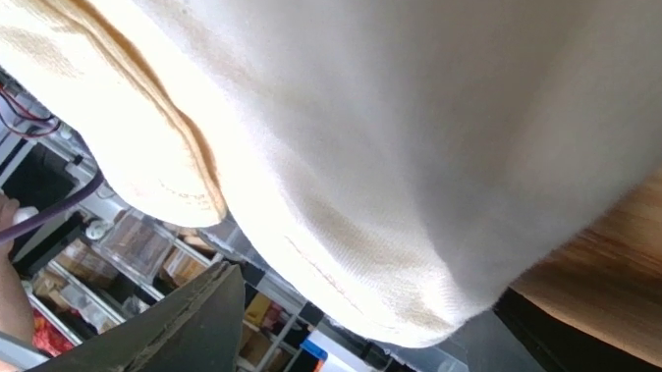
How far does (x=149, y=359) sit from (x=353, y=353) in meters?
0.948

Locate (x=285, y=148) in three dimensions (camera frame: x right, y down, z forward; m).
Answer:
(-0.008, -0.006, 0.108)

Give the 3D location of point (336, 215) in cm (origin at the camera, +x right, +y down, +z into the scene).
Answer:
(0.1, 0.6, 12.1)

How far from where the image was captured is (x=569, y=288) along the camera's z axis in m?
0.113

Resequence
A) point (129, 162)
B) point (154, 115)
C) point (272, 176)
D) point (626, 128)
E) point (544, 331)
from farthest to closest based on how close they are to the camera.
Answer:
point (129, 162), point (154, 115), point (272, 176), point (544, 331), point (626, 128)

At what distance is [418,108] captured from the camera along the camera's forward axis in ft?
0.246

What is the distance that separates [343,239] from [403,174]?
35 millimetres

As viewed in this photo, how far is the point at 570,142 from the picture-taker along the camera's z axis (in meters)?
0.065

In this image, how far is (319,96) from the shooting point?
0.282 ft

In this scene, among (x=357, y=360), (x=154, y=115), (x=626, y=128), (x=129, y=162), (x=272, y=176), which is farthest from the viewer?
(x=357, y=360)

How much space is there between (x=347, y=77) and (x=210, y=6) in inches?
0.75

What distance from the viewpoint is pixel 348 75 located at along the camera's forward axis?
0.077m

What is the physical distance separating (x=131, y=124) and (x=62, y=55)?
1.06 inches

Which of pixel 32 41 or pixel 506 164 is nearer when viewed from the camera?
pixel 506 164

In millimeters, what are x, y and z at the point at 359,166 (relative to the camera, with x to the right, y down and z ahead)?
(5, -3, 99)

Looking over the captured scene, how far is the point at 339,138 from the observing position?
94mm

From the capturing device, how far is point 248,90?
94 millimetres

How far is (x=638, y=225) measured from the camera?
0.241ft

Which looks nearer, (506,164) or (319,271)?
(506,164)

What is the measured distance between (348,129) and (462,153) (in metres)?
0.017

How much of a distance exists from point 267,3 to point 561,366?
0.202ft

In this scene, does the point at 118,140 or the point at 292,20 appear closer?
the point at 292,20

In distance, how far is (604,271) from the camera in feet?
0.311
